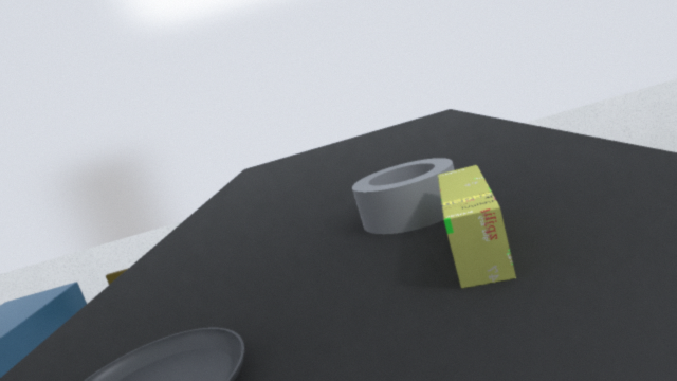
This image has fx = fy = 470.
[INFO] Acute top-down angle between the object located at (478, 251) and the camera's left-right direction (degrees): 80
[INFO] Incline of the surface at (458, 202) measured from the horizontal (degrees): 0
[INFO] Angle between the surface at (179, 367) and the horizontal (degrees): 0
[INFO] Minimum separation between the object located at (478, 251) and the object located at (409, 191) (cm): 2.2
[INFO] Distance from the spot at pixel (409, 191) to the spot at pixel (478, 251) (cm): 15.7
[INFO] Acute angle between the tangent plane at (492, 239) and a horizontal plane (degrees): 90
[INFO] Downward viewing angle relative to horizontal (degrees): 12
